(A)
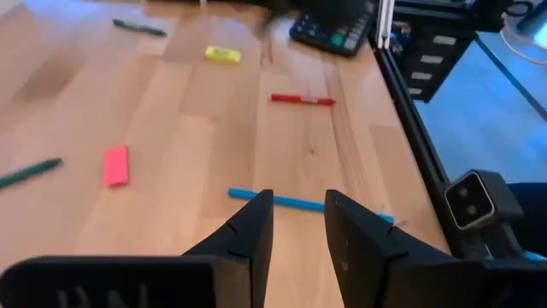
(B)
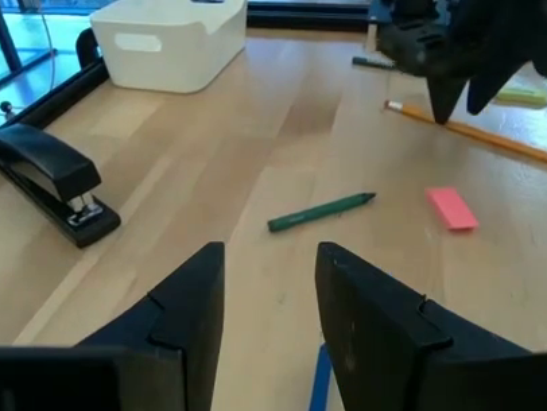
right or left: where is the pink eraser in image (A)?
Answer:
left
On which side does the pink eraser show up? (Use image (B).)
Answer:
right
